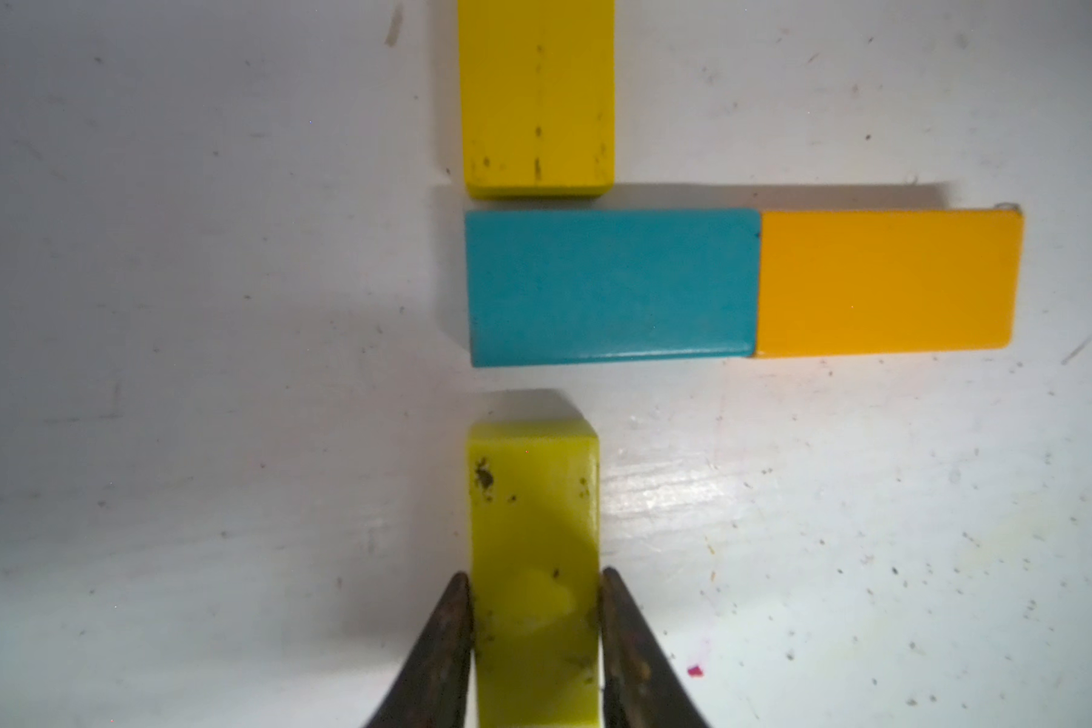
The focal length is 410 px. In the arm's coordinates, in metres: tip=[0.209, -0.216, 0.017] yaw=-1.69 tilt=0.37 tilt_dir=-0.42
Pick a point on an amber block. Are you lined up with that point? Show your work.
Amber block: at (886, 283)
Spot straight below the gripper: (530, 587)
Offset right in the image: about 0.075 m
Offset up in the image: about 0.065 m
Image right, in the arm's axes = (cos(yaw), sin(yaw)) = (cos(-1.69), sin(-1.69)) = (-0.119, -0.993)
Image up, in the arm's axes = (-sin(yaw), cos(yaw)) = (0.993, -0.119)
Move = offset right * image right + offset up * image up = 0.075 * (-0.119, -0.993) + 0.065 * (0.993, -0.119) = (0.056, -0.082) m
Goal = tip + move = (0.209, -0.216) + (0.056, -0.082) = (0.265, -0.298) m
Length of the move = sqrt(0.056^2 + (-0.082)^2) = 0.099 m
Lined up (within 0.02 m)? 0.099 >= 0.02, so no
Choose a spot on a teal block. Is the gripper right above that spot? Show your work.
Teal block: at (610, 286)
Spot straight below the gripper: (530, 587)
Offset right in the image: about 0.015 m
Offset up in the image: about 0.064 m
Image right, in the arm's axes = (cos(yaw), sin(yaw)) = (cos(-1.69), sin(-1.69)) = (-0.119, -0.993)
Image up, in the arm's axes = (-sin(yaw), cos(yaw)) = (0.993, -0.119)
Move = offset right * image right + offset up * image up = 0.015 * (-0.119, -0.993) + 0.064 * (0.993, -0.119) = (0.062, -0.023) m
Goal = tip + move = (0.209, -0.216) + (0.062, -0.023) = (0.271, -0.239) m
Length of the move = sqrt(0.062^2 + (-0.023)^2) = 0.066 m
Lined up (within 0.02 m)? 0.066 >= 0.02, so no
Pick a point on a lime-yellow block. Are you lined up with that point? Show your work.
Lime-yellow block: at (533, 491)
Spot straight below the gripper: (530, 587)
Offset right in the image: about -0.001 m
Offset up in the image: about 0.026 m
Image right, in the arm's axes = (cos(yaw), sin(yaw)) = (cos(-1.69), sin(-1.69)) = (-0.119, -0.993)
Image up, in the arm's axes = (-sin(yaw), cos(yaw)) = (0.993, -0.119)
Move = offset right * image right + offset up * image up = -0.001 * (-0.119, -0.993) + 0.026 * (0.993, -0.119) = (0.026, -0.002) m
Goal = tip + move = (0.209, -0.216) + (0.026, -0.002) = (0.235, -0.218) m
Length of the move = sqrt(0.026^2 + (-0.002)^2) = 0.026 m
Lined up (within 0.02 m)? 0.026 >= 0.02, so no
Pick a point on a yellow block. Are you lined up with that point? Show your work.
Yellow block: at (535, 94)
Spot straight below the gripper: (530, 587)
Offset right in the image: about 0.000 m
Offset up in the image: about 0.098 m
Image right, in the arm's axes = (cos(yaw), sin(yaw)) = (cos(-1.69), sin(-1.69)) = (-0.119, -0.993)
Image up, in the arm's axes = (-sin(yaw), cos(yaw)) = (0.993, -0.119)
Move = offset right * image right + offset up * image up = 0.000 * (-0.119, -0.993) + 0.098 * (0.993, -0.119) = (0.097, -0.012) m
Goal = tip + move = (0.209, -0.216) + (0.097, -0.012) = (0.306, -0.228) m
Length of the move = sqrt(0.097^2 + (-0.012)^2) = 0.098 m
Lined up (within 0.02 m)? 0.098 >= 0.02, so no
